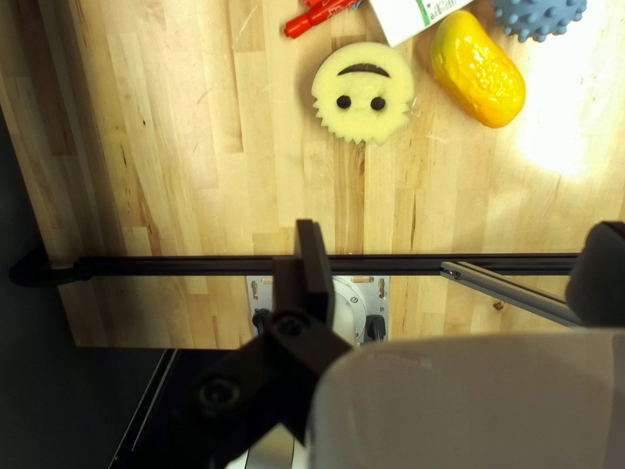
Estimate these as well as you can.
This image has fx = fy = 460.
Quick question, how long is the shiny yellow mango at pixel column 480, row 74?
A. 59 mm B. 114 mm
B. 114 mm
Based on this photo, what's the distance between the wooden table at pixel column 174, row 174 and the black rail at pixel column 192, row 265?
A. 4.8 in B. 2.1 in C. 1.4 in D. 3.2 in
A. 4.8 in
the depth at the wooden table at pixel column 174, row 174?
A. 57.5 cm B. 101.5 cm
A. 57.5 cm
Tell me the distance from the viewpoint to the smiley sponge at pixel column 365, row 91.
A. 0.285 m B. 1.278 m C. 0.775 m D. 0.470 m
D. 0.470 m
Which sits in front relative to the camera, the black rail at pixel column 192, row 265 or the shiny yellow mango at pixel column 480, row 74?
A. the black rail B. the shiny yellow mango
B. the shiny yellow mango
